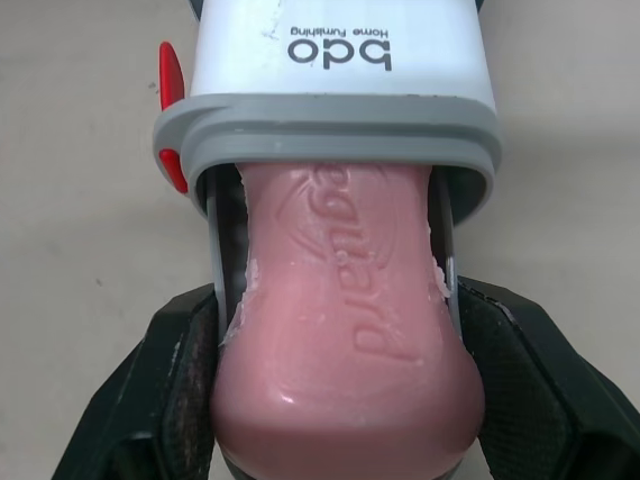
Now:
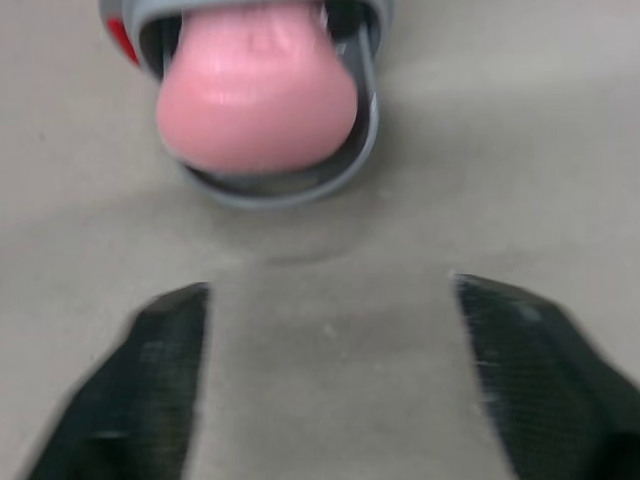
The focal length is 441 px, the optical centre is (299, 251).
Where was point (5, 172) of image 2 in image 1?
[46, 310]
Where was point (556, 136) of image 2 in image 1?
[631, 342]
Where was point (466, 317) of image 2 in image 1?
on the gripper
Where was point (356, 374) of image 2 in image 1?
out of view
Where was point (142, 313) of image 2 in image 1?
on the gripper
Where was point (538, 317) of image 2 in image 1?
on the gripper
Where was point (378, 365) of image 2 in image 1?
out of view
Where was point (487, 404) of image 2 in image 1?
on the gripper
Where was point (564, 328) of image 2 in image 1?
on the gripper
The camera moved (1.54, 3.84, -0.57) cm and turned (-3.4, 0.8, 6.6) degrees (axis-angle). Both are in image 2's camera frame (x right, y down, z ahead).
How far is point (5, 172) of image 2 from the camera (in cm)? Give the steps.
Match in image 1: (46, 310)
Lens distortion: small
Without the rotation = (46, 310) rotated by (3.4, -0.8, -6.6) degrees = (47, 313)
Shift in y = 313 - 172 = 141 px
Pixels from centre = 313 - 251 = 62 px
Depth = (focal length · move down - pixels from centre · move ahead) / shift = (441 · 3.84 - 62 · (-0.57)) / 141 = (1693.44 - (-35.34)) / 141 = 1728.78 / 141 = 12.3 cm
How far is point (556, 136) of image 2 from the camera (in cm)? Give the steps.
Match in image 1: (631, 342)
Lens distortion: small
Without the rotation = (631, 342) rotated by (3.4, -0.8, -6.6) degrees = (626, 277)
Shift in y = 277 - 136 = 141 px
Pixels from centre = 277 - 251 = 26 px
Depth = (focal length · move down - pixels from centre · move ahead) / shift = (441 · 3.84 - 26 · (-0.57)) / 141 = (1693.44 - (-14.82)) / 141 = 1708.26 / 141 = 12.1 cm
